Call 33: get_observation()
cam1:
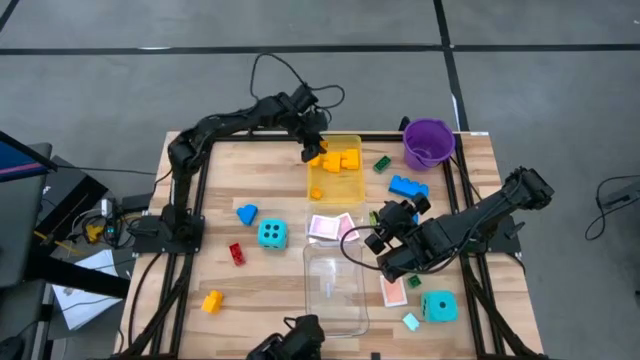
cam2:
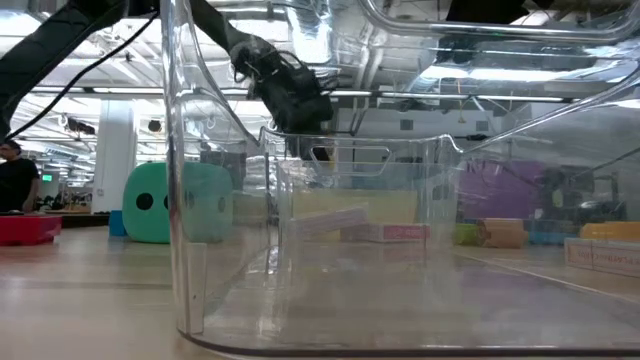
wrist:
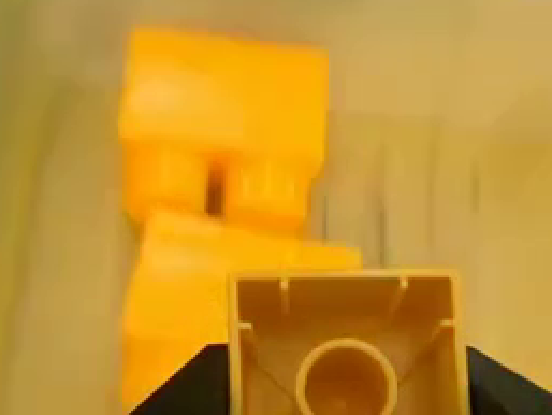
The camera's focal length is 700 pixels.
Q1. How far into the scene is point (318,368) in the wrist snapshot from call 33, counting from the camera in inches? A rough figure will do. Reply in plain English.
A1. Looks like 4 inches.

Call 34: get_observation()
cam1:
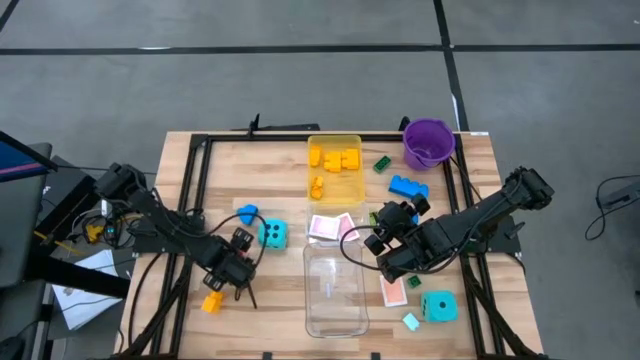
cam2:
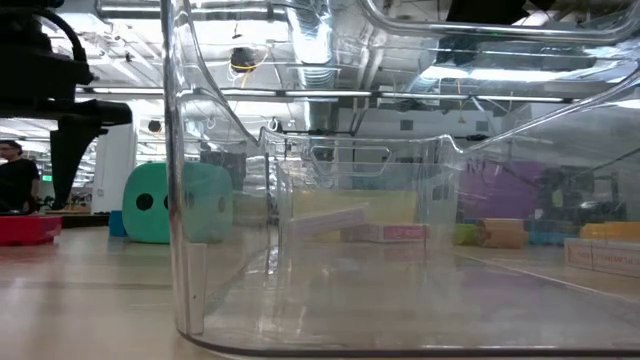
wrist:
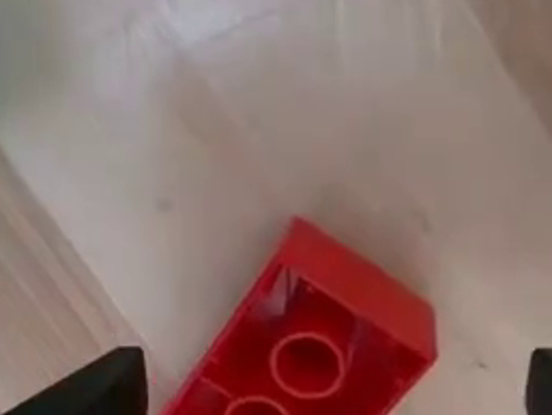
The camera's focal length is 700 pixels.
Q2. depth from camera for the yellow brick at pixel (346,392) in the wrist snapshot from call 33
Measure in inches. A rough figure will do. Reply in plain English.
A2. Maybe 4 inches.

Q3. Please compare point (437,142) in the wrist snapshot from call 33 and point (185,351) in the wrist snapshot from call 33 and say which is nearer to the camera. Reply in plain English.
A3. It looks like point (185,351) in the wrist snapshot from call 33 is nearer.

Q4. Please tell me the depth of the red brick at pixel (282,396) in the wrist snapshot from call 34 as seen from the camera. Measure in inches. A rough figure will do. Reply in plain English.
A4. Depth: 5 inches.

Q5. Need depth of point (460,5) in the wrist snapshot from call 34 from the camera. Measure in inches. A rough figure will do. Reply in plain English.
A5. I'd estimate 5 inches.

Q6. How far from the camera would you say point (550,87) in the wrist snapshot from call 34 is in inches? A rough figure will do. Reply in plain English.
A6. Around 5 inches.

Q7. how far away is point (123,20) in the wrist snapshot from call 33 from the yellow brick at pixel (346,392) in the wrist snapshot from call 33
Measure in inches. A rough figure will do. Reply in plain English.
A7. Somewhere around 7 inches.

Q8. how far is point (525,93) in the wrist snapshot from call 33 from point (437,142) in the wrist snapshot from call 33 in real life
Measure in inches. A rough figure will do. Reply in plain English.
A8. ~2 inches

